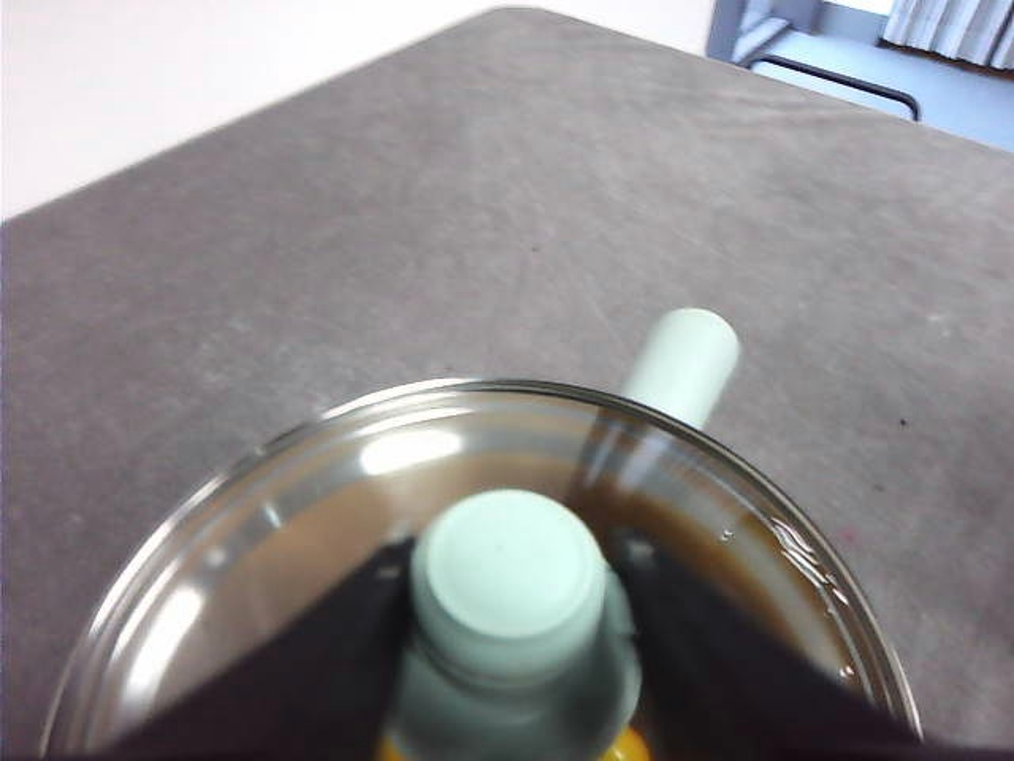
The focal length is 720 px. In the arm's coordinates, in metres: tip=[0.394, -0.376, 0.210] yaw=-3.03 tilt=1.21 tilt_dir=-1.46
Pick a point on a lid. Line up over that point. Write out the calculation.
Lid: pixel (276, 530)
Going straight down, the gripper lands at: (524, 554)
Offset right in the picture ≈ -0.059 m
Offset up in the picture ≈ 0.033 m
Picture right, in the arm's axes = (cos(yaw), sin(yaw)) = (cos(-3.03), sin(-3.03)) = (-0.994, -0.111)
Picture up, in the arm's axes = (-sin(yaw), cos(yaw)) = (0.111, -0.994)
Move = offset right × picture right + offset up × picture up = -0.059 × (-0.994, -0.111) + 0.033 × (0.111, -0.994) = (0.062, -0.026) m
Target = tip + move = (0.394, -0.376) + (0.062, -0.026) = (0.456, -0.402) m
Distance to move = √(0.062² + (-0.026)²) = 0.067 m
Lined up before the move (within 0.02 m)? 0.067 ≥ 0.02, so no
